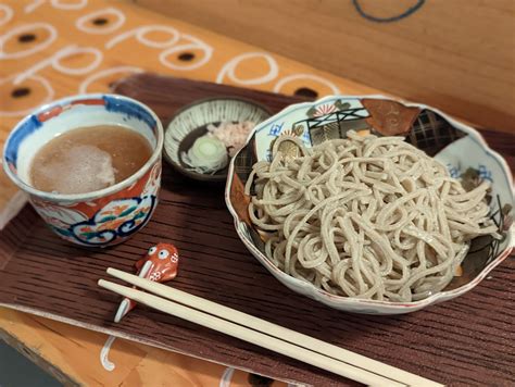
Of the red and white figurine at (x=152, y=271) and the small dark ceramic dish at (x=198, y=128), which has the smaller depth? red and white figurine
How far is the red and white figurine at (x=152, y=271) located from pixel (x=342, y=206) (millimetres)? 115
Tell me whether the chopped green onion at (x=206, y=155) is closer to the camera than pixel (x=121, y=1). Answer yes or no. Yes
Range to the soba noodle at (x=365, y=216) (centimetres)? 42.0
